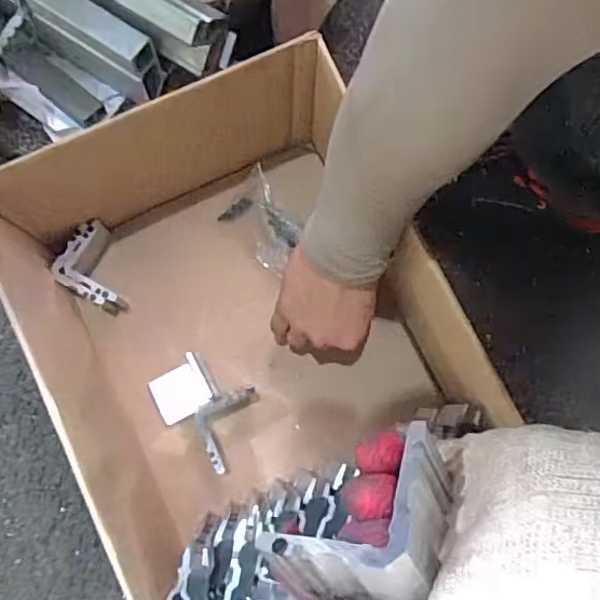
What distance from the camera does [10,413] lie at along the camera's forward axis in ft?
1.977

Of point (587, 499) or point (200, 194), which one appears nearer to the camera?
point (587, 499)

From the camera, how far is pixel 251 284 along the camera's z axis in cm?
61.9

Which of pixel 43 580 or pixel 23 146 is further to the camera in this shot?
pixel 23 146

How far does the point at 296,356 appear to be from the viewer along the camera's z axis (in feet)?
1.972

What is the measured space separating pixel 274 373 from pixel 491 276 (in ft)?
0.846

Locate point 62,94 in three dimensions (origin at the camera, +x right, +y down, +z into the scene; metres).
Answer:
(-0.253, -0.218, 0.643)

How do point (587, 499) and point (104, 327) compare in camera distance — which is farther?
point (104, 327)

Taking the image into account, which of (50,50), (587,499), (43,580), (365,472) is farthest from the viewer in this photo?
(50,50)

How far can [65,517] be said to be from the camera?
58.8 centimetres

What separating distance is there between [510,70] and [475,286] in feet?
1.399

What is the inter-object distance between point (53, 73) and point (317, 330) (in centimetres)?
40.7

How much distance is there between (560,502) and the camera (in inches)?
8.28

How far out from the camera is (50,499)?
590mm

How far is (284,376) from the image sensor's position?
60.0 centimetres

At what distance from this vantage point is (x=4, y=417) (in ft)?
1.975

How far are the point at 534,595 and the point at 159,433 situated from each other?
445 mm

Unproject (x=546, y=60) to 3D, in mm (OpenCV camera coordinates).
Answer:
(97, -94, 237)

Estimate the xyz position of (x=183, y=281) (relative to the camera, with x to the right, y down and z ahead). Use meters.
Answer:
(-0.120, -0.020, 0.625)

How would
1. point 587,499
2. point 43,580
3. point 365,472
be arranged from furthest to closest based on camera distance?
point 43,580
point 365,472
point 587,499

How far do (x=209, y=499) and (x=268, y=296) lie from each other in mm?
203

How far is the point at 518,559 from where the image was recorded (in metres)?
0.204

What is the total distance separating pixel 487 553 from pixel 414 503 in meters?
0.032
